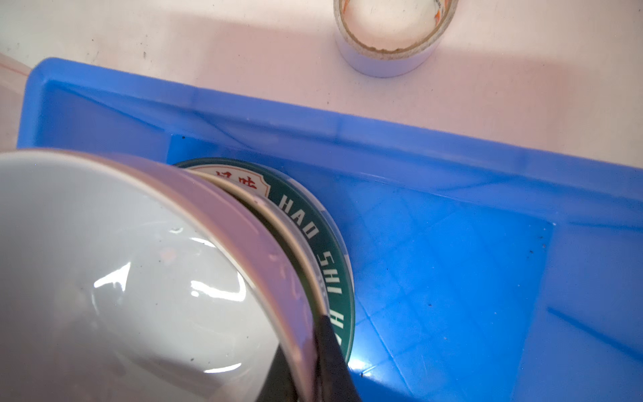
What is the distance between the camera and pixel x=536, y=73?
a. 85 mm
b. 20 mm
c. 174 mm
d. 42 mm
c
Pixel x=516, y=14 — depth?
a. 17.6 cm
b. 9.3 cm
a
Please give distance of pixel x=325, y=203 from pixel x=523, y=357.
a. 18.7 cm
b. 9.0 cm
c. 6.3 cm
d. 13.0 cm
a
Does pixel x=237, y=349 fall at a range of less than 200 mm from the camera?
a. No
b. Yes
b
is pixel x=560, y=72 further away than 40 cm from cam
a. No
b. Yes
a
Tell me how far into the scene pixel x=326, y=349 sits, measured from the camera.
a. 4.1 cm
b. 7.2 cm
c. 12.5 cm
b
